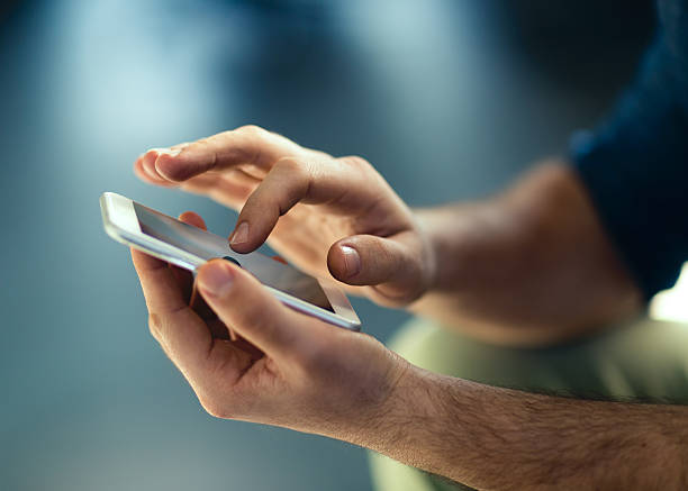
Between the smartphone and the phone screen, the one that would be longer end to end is the smartphone.
